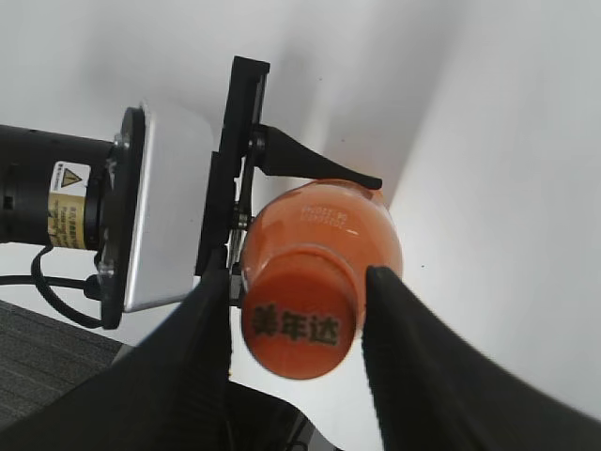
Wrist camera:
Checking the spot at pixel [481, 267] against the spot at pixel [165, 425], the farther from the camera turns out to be the spot at pixel [481, 267].
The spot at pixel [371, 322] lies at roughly 10.7 cm from the camera.
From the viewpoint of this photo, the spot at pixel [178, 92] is 36.1 cm away.
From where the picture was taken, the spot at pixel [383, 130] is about 34.0 cm away.
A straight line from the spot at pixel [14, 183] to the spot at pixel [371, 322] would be 17.0 cm long.
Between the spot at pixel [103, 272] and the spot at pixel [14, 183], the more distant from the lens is the spot at pixel [14, 183].
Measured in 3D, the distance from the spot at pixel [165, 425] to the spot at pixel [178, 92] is 32.8 cm.
